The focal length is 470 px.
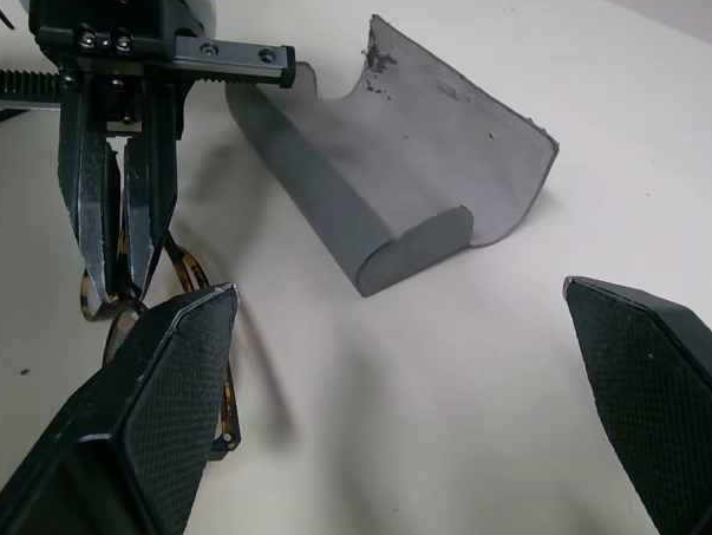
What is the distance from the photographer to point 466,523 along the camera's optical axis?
0.137 m

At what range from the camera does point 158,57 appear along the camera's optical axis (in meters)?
0.153

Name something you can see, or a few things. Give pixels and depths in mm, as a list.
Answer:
- case (386, 165): 258 mm

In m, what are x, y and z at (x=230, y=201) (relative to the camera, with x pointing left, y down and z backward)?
(0.064, -0.034, -0.237)

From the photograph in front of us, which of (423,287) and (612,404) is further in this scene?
(423,287)

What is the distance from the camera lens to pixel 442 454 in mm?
153

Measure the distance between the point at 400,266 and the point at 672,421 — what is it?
5.33 inches

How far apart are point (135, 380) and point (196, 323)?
0.72 inches

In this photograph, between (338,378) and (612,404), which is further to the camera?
(338,378)

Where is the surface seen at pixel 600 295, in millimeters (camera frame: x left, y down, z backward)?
(-47, 5, -88)

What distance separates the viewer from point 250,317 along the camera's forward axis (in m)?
0.189

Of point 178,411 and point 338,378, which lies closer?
point 178,411

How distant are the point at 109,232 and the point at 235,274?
68 mm

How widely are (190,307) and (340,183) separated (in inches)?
5.33

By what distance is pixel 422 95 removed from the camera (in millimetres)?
255

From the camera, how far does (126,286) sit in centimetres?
14.3

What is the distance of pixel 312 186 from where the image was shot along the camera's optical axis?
21.2 centimetres

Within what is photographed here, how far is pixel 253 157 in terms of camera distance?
26.2cm
